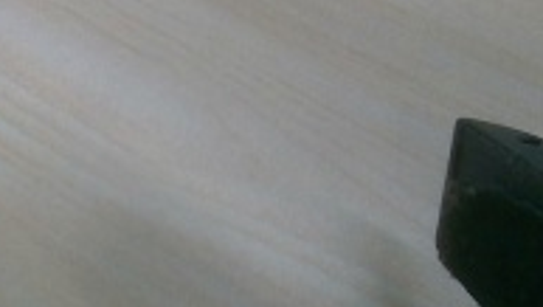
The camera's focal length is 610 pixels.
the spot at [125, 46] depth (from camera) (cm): 13.9
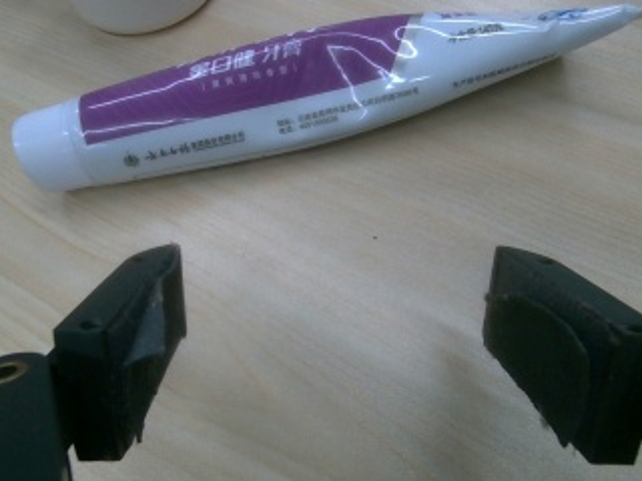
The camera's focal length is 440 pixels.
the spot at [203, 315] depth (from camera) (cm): 12.8
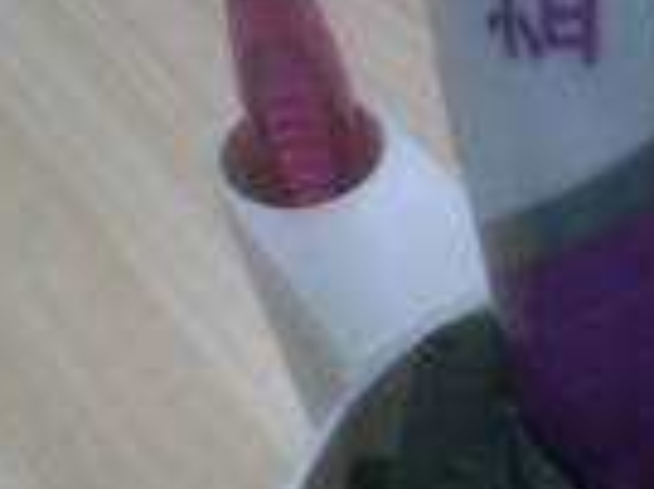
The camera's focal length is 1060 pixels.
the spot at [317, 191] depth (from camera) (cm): 12.5
